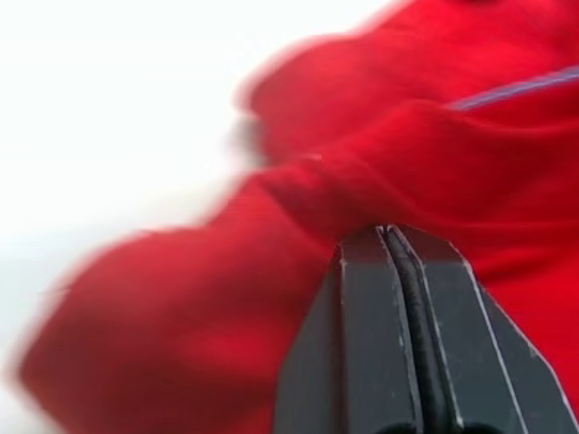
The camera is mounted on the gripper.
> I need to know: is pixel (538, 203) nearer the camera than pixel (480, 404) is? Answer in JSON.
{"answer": false}
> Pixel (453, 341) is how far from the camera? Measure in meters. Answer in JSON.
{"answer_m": 0.06}
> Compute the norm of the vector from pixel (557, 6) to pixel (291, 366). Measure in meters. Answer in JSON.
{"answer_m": 0.13}
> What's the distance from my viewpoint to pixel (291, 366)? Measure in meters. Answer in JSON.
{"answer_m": 0.07}
